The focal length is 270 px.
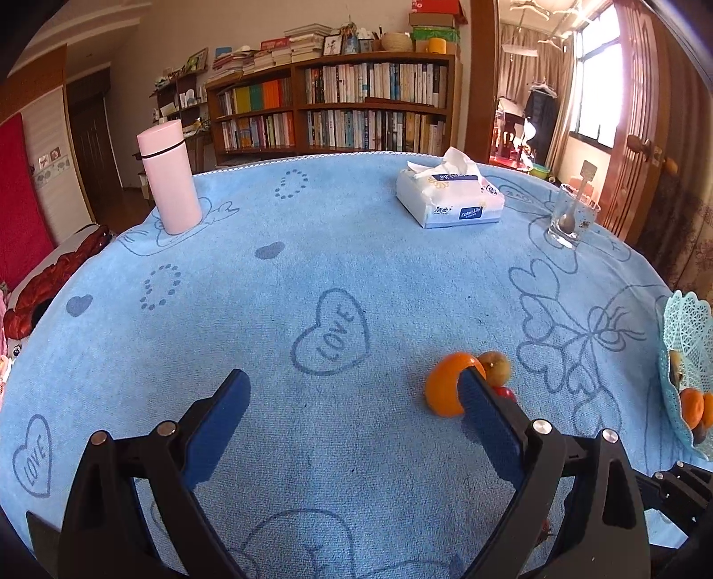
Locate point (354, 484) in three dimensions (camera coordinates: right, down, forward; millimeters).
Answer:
(1, 107, 127)

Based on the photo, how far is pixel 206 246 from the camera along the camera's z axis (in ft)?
0.931

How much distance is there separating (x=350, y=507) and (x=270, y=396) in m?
0.088

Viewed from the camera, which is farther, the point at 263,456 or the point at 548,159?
the point at 548,159

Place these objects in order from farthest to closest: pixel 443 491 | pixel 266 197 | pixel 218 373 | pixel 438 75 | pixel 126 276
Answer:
pixel 438 75 → pixel 266 197 → pixel 126 276 → pixel 218 373 → pixel 443 491

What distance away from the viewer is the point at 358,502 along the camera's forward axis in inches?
4.69

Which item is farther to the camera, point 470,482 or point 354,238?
point 354,238

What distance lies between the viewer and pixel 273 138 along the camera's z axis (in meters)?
1.441

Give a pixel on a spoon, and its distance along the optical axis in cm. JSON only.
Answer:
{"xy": [568, 217], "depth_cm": 28.4}

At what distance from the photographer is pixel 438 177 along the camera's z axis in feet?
0.999

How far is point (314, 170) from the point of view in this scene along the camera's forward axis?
40.0 cm

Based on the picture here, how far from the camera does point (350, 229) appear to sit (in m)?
0.306

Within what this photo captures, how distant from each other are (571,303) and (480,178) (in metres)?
0.201

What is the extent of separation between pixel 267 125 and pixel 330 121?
469mm

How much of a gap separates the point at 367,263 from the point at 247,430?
7.01 inches

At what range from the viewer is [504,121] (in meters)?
2.126

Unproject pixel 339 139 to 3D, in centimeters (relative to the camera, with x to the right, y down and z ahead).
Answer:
(-7.4, -81.0, 127.7)

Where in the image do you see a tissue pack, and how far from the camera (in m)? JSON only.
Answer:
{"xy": [450, 196], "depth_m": 0.292}

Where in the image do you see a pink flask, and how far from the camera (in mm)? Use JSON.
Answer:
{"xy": [170, 178], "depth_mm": 273}

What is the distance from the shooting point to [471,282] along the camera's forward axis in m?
0.243
